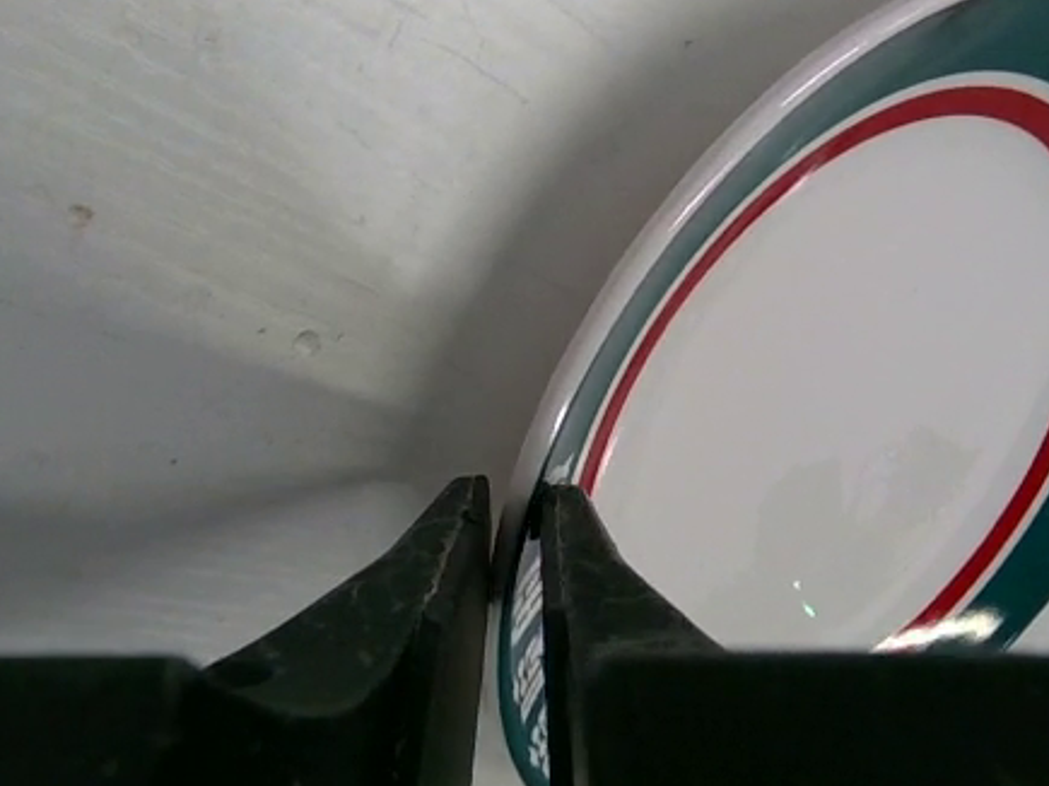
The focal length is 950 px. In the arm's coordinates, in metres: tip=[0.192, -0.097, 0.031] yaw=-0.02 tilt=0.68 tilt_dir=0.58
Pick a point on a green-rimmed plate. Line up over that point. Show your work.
Green-rimmed plate: at (883, 365)
Going straight down, the gripper lands at: (470, 459)
Gap right in the image: about 0.093 m
Gap up in the image: about -0.005 m, ignoring height (the point only appears above the landing spot because of the viewpoint)
Image right, in the arm's axes = (cos(yaw), sin(yaw)) = (cos(-0.02), sin(-0.02)) = (1.000, -0.020)
Image up, in the arm's axes = (-sin(yaw), cos(yaw)) = (0.020, 1.000)
Move = gap right * image right + gap up * image up = 0.093 * (1.000, -0.020) + (-0.005) * (0.020, 1.000) = (0.093, -0.007) m
New position = tip + move = (0.192, -0.097) + (0.093, -0.007) = (0.285, -0.104) m
Distance to move = sqrt(0.093^2 + (-0.007)^2) = 0.093 m
Lined up already (within 0.02 m)? 0.093 >= 0.02, so no
